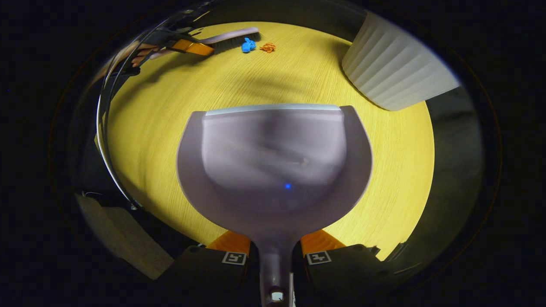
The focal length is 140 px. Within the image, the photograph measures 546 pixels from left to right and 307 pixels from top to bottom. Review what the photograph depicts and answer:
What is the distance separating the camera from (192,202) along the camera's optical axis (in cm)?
10.5

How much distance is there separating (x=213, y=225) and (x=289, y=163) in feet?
0.50

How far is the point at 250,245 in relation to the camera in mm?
83

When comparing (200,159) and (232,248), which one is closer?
(232,248)

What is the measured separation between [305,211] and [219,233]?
0.13 m

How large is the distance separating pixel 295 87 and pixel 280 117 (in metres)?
0.10

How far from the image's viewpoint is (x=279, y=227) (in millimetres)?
111

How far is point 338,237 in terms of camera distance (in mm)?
162

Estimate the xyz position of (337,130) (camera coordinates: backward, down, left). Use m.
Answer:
(-0.155, -0.032, -0.079)

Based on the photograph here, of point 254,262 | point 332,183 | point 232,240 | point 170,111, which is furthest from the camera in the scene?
point 170,111

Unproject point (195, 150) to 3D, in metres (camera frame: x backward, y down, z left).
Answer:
(-0.149, -0.005, 0.093)

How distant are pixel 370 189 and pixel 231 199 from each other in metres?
0.21

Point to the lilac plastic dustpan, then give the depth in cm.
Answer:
[274, 167], 15.3 cm

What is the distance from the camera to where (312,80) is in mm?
213

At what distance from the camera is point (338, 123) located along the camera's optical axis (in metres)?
0.16

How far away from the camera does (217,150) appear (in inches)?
6.29

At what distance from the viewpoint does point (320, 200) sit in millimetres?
139
